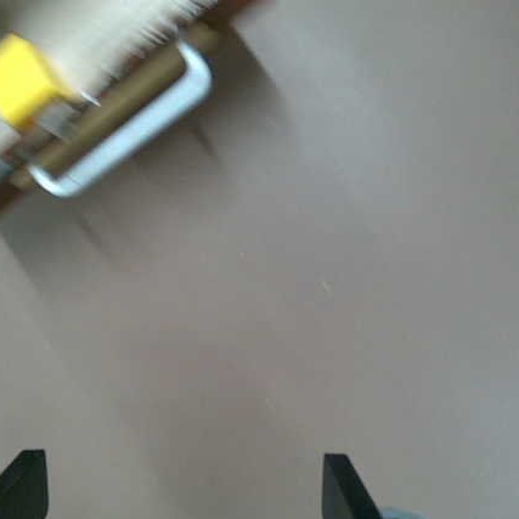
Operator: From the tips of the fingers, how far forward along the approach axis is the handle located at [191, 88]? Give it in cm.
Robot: 24.0 centimeters or so.
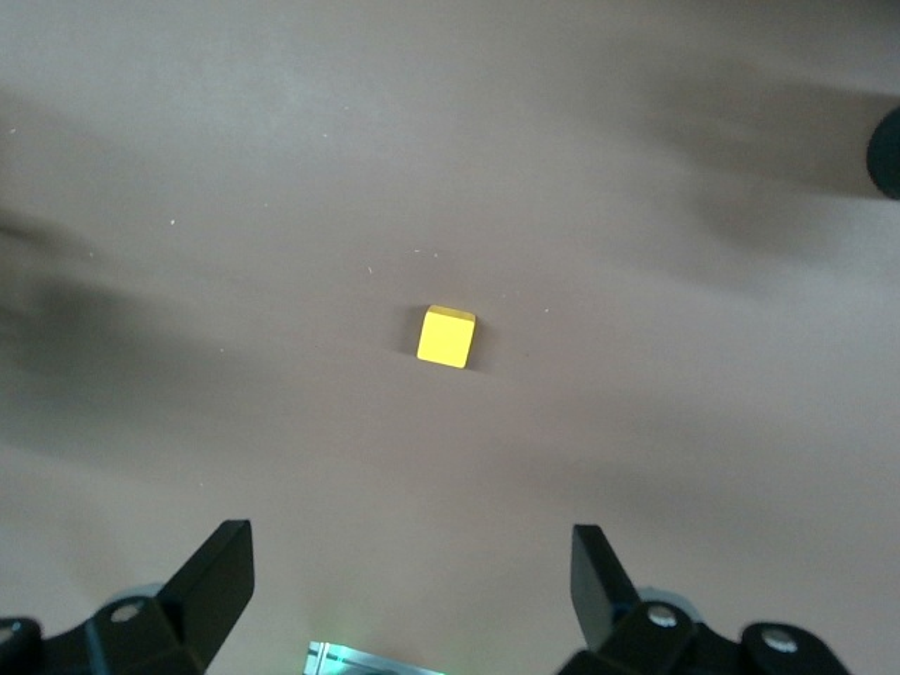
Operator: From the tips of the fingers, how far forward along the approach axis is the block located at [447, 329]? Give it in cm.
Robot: 38.6 centimeters or so.
